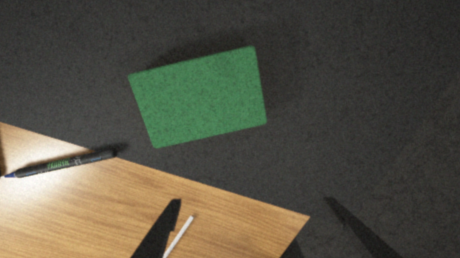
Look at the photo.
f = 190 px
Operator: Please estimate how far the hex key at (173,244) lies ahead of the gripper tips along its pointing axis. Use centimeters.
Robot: Roughly 9.6 cm ahead of the tips.
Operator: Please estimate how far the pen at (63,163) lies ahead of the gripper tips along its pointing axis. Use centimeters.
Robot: Roughly 8.6 cm ahead of the tips.
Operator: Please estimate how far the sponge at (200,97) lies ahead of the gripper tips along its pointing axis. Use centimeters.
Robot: Roughly 7.8 cm ahead of the tips.
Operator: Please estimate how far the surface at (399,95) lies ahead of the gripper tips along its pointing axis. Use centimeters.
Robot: Roughly 11.1 cm ahead of the tips.
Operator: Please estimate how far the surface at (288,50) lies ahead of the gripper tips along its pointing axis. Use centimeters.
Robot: Roughly 10.6 cm ahead of the tips.
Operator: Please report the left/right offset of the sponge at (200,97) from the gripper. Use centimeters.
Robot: Estimate: 3.6 cm to the left.
